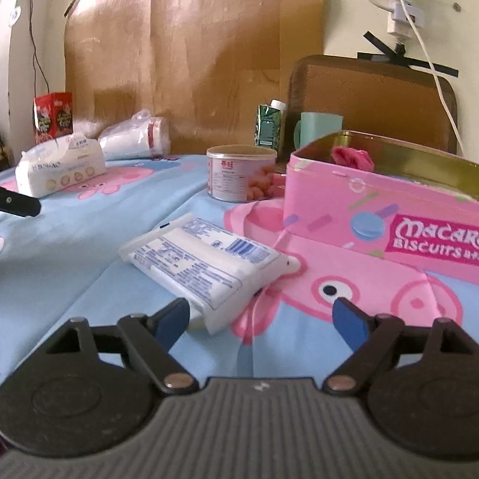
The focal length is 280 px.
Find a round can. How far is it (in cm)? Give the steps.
Pixel: (241, 170)
Edge pixels: (208, 173), (272, 173)
Apparent size = 272 - 208 = 64 px
Physical size ≈ 7.3 cm
Distance from the camera = focal length × physical size / apparent size = 280 × 7.3 / 64 = 31.9 cm
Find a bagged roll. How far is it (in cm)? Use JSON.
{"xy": [140, 137], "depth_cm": 50.8}
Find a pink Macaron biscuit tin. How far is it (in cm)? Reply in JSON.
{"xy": [429, 210], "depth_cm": 18.1}
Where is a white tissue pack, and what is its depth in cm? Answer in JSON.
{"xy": [63, 162], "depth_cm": 34.5}
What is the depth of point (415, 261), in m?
0.203
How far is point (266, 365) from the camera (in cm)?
13.0
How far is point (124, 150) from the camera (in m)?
0.518
